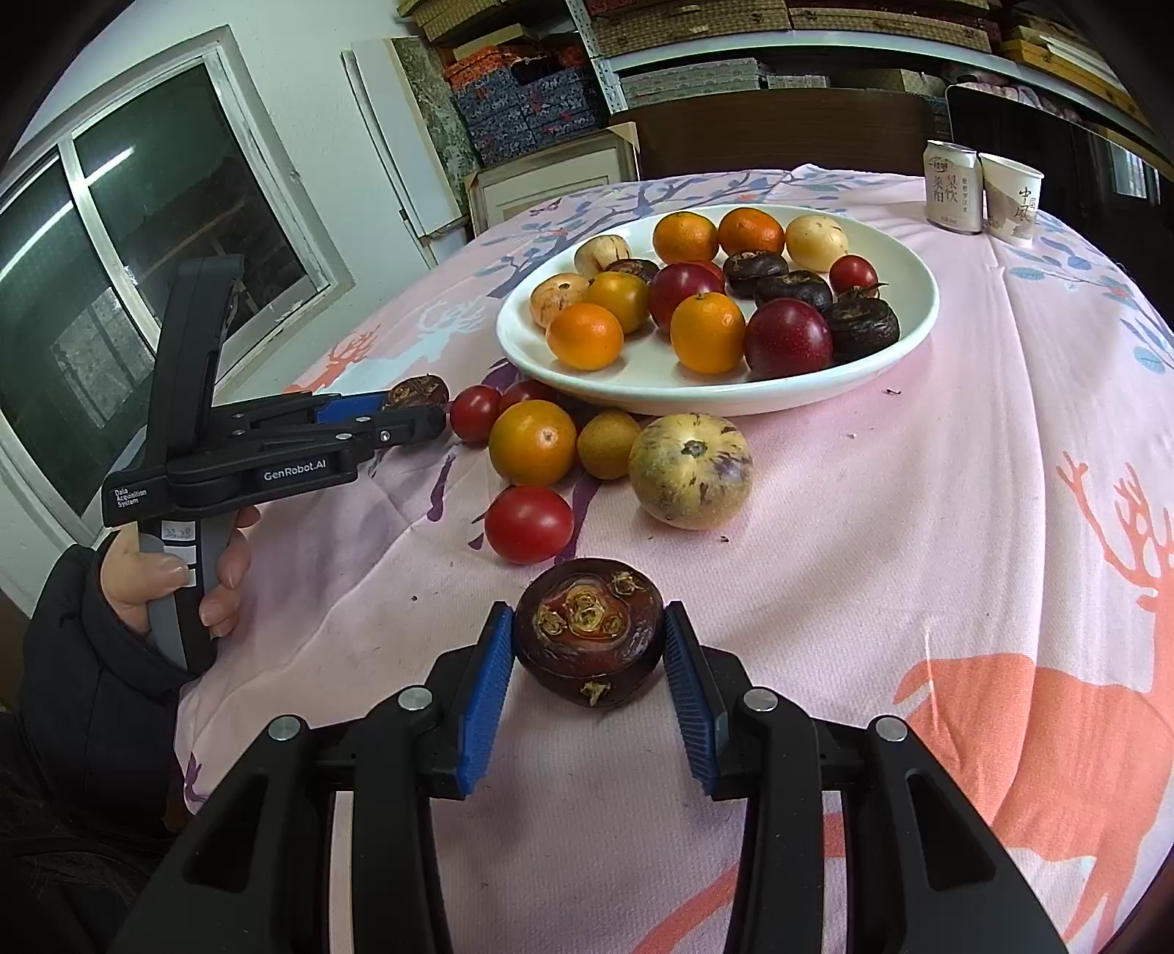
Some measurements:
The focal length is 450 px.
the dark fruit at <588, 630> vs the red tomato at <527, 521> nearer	dark fruit
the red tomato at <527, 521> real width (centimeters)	3.3
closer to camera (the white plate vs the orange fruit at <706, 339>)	orange fruit
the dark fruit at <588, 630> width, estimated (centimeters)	3.9
